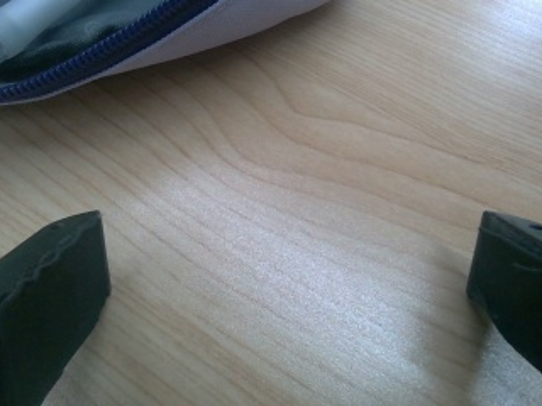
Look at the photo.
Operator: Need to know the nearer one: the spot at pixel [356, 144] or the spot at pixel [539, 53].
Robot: the spot at pixel [356, 144]
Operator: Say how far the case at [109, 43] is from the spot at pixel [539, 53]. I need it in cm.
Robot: 14.8 centimetres
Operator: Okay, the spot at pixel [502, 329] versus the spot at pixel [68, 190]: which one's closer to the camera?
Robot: the spot at pixel [502, 329]
